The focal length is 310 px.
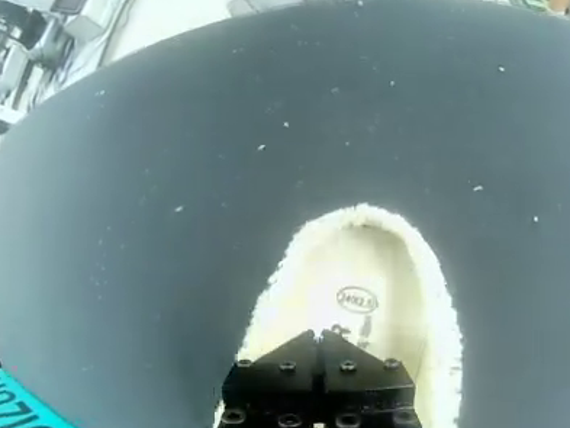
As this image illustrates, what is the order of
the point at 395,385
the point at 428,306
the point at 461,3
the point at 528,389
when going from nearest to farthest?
the point at 395,385, the point at 428,306, the point at 528,389, the point at 461,3

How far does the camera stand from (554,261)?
0.12 m

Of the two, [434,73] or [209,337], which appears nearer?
[434,73]

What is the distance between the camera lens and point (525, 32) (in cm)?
12.7

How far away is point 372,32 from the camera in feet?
0.52

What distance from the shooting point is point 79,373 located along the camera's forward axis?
22.1 cm

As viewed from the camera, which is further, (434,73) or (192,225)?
(192,225)

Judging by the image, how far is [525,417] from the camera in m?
0.11

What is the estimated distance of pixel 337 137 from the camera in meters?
0.16

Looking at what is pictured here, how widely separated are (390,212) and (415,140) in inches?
1.61

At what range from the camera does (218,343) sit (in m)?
0.17

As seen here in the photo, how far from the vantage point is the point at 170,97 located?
0.20 metres

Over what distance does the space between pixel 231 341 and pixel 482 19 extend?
258 millimetres

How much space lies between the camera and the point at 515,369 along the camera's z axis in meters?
0.12

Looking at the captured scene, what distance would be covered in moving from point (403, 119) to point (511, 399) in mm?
173

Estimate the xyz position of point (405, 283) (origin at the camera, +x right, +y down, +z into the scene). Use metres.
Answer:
(0.043, 0.025, 0.102)

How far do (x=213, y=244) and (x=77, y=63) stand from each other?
6.222 ft

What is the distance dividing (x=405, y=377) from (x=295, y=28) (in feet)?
0.65

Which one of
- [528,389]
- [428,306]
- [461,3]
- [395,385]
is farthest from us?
[461,3]

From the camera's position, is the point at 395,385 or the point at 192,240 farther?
the point at 192,240

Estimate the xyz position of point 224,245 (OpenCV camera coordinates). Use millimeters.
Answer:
(-35, 18, 174)

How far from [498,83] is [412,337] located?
14.7cm

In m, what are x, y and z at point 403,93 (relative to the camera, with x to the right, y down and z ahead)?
(0.064, -0.067, 0.150)
